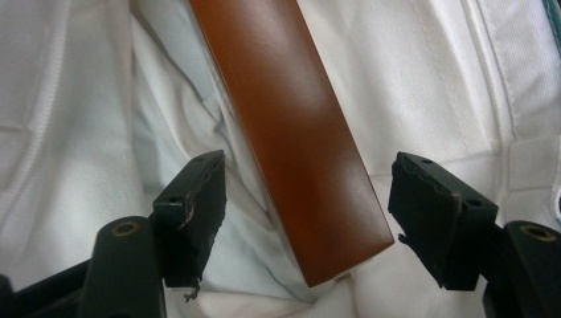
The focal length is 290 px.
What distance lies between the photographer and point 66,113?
0.433 ft

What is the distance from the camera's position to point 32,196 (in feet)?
0.37

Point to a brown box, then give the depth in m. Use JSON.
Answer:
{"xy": [298, 133], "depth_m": 0.135}

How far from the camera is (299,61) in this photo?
13.6 cm

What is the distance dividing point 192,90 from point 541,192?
0.616ft

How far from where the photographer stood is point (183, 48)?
0.18 meters

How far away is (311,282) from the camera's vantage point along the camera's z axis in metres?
0.13

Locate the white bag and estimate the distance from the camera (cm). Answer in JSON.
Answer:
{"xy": [73, 133], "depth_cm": 13.3}

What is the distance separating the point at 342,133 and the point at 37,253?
14.6 cm

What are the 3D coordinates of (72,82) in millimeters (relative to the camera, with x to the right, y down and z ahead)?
(-99, -37, 136)

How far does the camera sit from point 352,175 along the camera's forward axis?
0.450ft

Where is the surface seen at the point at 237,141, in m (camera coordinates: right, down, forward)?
(-0.026, -0.012, 0.182)

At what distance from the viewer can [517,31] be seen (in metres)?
0.14

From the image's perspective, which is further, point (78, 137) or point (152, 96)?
point (152, 96)

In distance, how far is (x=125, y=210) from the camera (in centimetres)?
14.0

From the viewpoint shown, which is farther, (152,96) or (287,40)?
(152,96)

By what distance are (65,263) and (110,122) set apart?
0.225 ft
